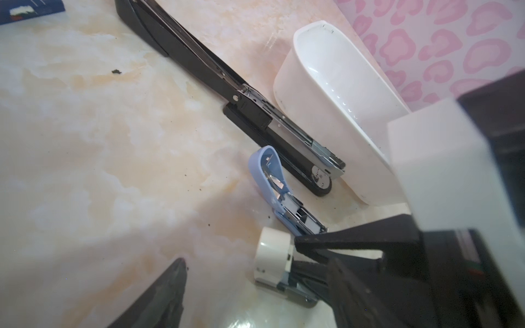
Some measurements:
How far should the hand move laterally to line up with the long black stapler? right 6.7 cm
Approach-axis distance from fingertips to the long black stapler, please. 13.1 cm
